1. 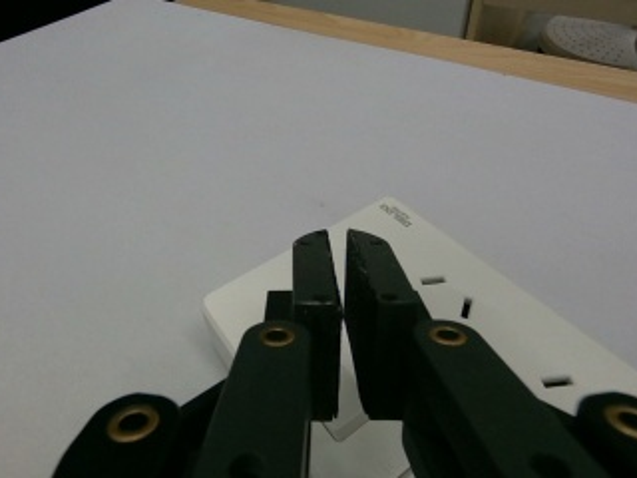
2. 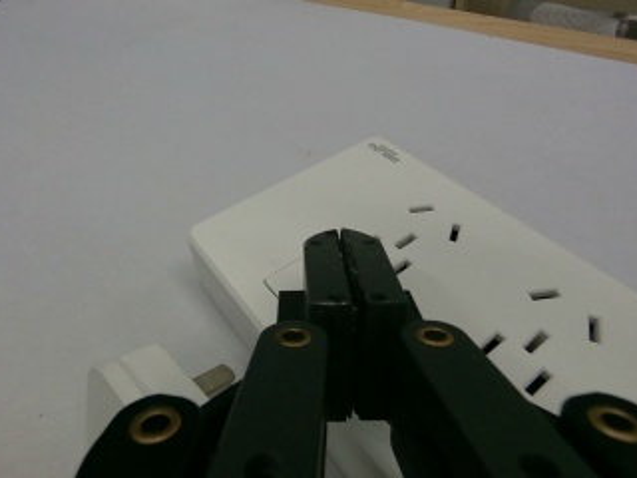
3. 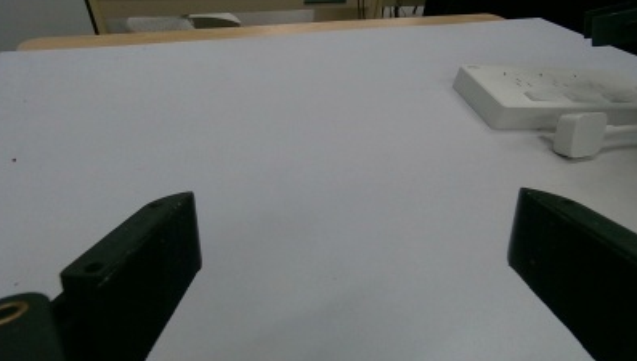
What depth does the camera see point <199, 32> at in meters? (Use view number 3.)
0.469
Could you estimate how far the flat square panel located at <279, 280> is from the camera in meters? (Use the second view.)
0.122
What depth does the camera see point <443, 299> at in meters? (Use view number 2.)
0.117
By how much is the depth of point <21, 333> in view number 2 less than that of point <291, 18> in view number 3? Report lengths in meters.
1.682
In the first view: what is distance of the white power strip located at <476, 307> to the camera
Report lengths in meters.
0.134
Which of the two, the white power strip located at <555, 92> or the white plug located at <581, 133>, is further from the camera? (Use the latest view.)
white power strip
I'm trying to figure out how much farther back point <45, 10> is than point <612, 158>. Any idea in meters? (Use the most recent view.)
0.792
